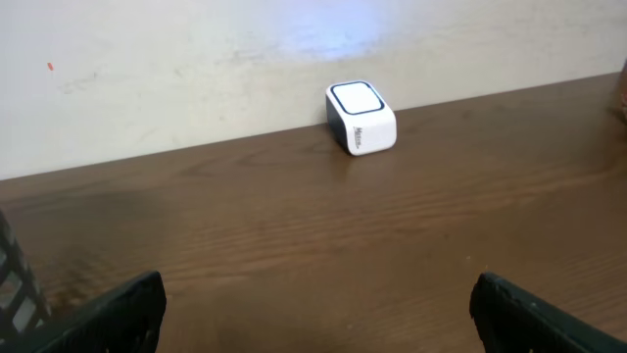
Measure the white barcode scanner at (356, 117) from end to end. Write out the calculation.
True size ≈ 10.5 cm
Edges: (329, 123), (390, 110)
Apparent size = √((390 - 329)² + (123 - 110)²) = 62 px
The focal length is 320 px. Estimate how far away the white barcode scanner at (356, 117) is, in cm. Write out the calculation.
Depth = focal length · true size / apparent size = 320 · 10.5 / 62 = 54.2 cm
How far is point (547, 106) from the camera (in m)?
0.657
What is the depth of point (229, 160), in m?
0.532
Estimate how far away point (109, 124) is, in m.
0.529
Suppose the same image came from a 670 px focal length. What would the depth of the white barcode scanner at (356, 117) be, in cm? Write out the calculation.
Depth = focal length · true size / apparent size = 670 · 10.5 / 62 = 113.5 cm
